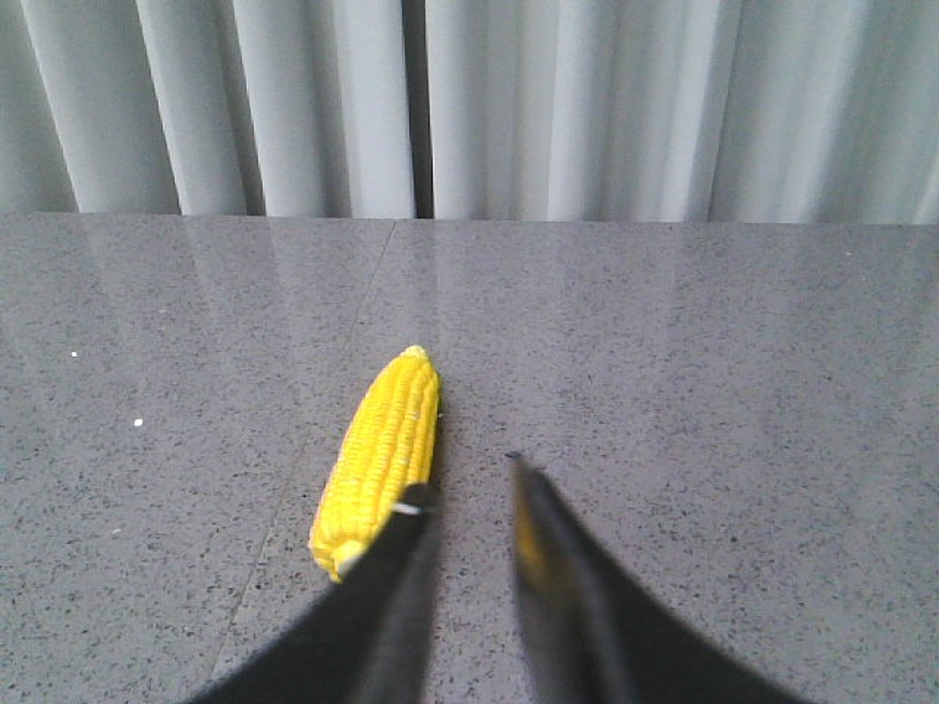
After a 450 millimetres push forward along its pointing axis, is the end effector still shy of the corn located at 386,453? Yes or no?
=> No
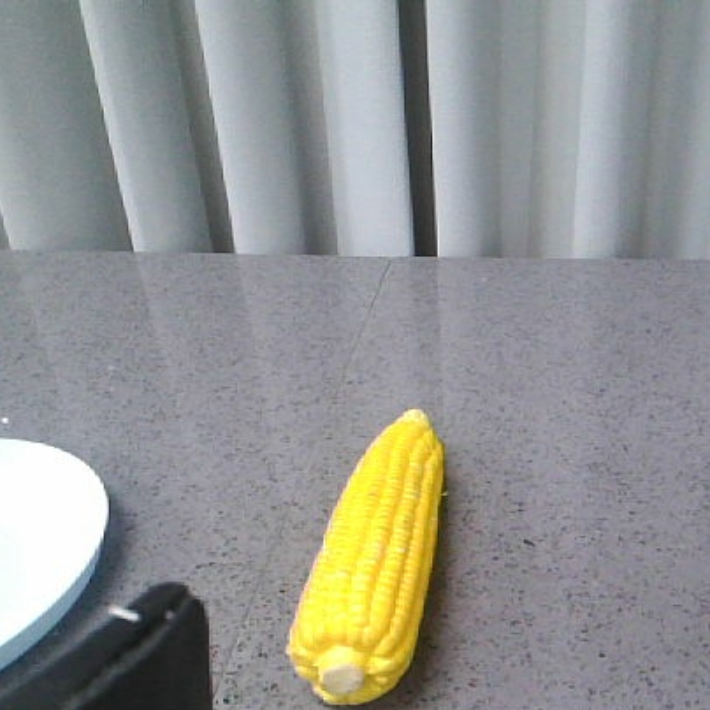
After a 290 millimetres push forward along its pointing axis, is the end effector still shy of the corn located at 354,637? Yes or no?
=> No
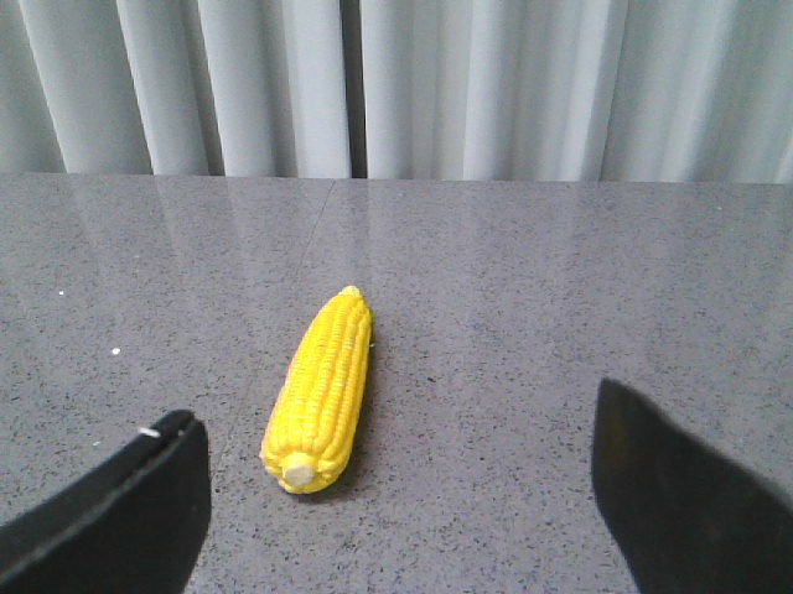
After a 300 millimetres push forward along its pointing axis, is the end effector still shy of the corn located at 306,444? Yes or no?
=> No
